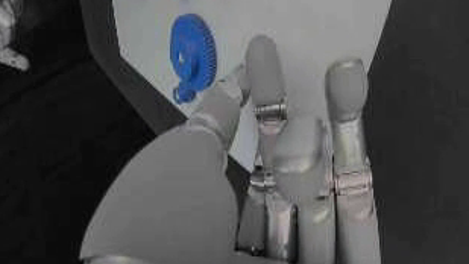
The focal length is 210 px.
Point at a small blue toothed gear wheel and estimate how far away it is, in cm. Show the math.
Position in the image: (193, 52)
Edge pixels: (193, 14), (193, 99)
Size in pixels = 99 - 14 = 85 px
Actual size ≈ 7.6 cm
Distance = focal length · actual size / size in pixels = 210 · 7.6 / 85 = 18.8 cm
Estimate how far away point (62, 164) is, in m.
0.671
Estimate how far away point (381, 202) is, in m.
0.130
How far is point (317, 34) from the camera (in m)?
0.112
